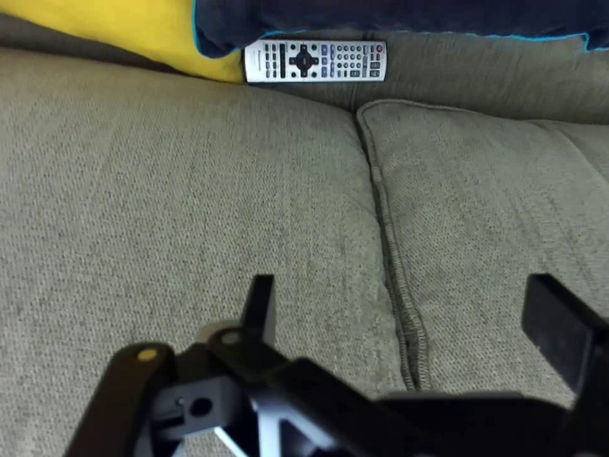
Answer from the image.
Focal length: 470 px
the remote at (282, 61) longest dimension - 19.2 centimetres
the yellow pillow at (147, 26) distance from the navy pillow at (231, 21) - 11.2 centimetres
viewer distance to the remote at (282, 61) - 58.0 centimetres
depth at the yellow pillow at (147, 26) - 47.9 centimetres
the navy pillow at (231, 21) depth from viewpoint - 42.4 centimetres
